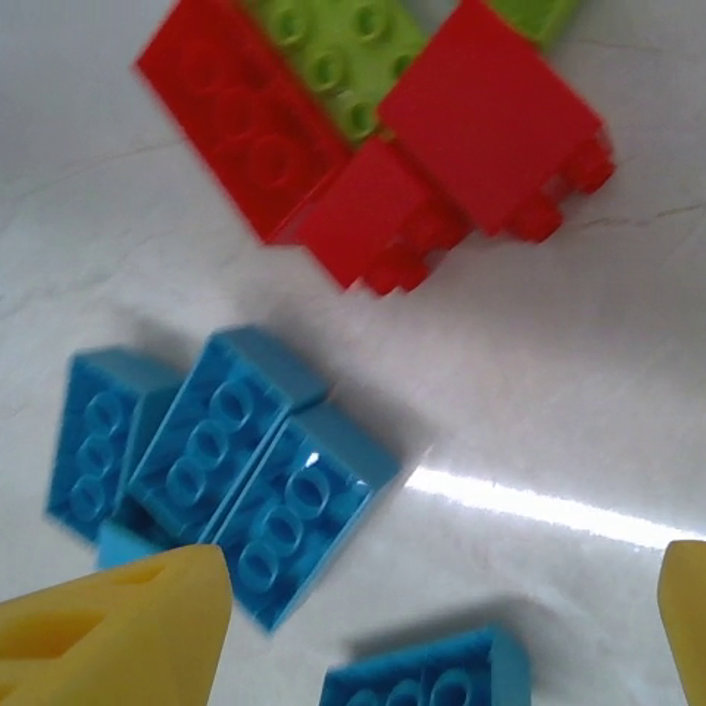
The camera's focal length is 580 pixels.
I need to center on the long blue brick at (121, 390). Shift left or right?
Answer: Going by the photo, left.
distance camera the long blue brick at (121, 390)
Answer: 18.1 cm.
